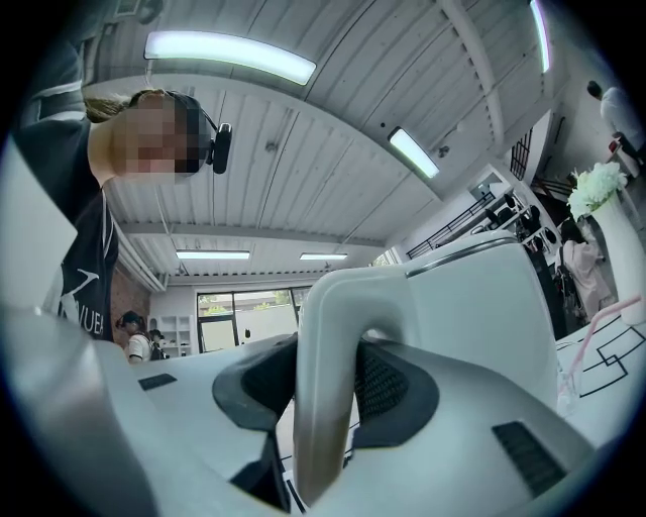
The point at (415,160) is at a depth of 1589 mm.
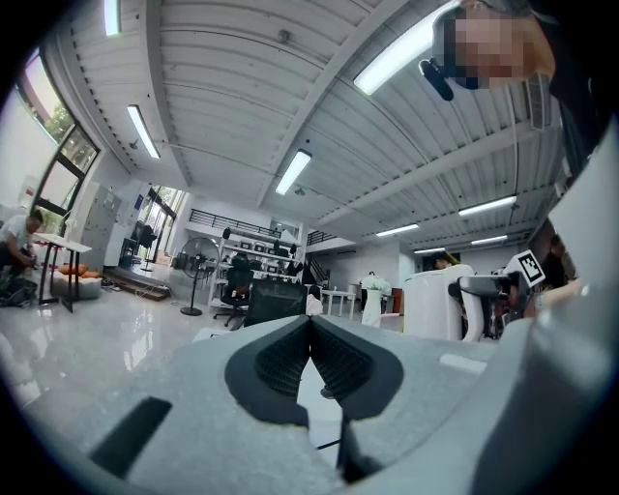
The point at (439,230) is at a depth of 3767 mm.
